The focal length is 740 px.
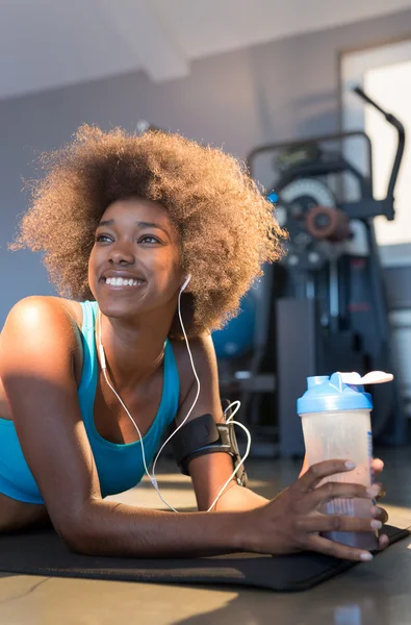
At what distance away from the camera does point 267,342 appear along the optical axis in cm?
493

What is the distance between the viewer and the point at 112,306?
4.66 ft

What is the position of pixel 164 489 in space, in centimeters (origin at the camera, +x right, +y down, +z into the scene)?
(-15, 65, 274)

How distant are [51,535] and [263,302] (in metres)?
3.54

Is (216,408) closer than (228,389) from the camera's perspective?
Yes

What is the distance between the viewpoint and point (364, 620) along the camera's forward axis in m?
0.96

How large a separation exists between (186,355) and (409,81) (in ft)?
15.8

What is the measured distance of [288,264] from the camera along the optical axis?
5.02 metres

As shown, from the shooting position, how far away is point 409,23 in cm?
580

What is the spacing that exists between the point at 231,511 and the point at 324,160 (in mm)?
4283

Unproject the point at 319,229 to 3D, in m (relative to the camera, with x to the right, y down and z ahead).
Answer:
(0.74, -0.53, 4.76)

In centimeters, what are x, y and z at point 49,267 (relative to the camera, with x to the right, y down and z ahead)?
(-38, -11, 179)

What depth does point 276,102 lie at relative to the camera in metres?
6.21

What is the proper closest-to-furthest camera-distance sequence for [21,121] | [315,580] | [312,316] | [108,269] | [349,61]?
1. [315,580]
2. [108,269]
3. [312,316]
4. [349,61]
5. [21,121]

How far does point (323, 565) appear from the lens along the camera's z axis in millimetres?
1206

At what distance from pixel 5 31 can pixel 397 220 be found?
3629 millimetres

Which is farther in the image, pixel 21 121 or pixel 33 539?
pixel 21 121

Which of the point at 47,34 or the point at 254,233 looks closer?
the point at 254,233

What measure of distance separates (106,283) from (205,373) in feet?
1.33

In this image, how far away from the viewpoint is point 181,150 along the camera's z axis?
5.50 feet

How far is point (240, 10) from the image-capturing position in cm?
595

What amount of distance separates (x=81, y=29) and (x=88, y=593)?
5.92 metres

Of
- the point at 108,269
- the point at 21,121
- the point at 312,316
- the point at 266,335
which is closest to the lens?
the point at 108,269
